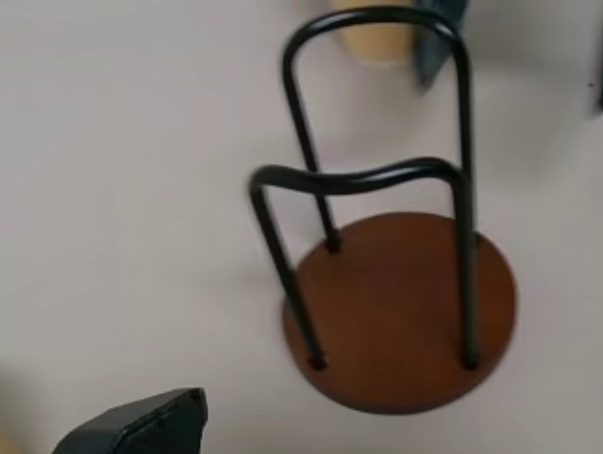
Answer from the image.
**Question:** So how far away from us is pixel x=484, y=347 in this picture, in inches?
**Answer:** 11.4

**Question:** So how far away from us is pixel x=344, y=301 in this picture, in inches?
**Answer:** 12.5

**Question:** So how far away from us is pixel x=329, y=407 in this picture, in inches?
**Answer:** 11.5

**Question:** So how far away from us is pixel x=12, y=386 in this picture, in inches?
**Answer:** 13.0

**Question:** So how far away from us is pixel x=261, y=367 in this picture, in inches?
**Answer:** 12.1

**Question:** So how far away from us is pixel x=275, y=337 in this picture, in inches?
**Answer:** 12.5

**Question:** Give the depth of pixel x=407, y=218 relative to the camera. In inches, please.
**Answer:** 13.4

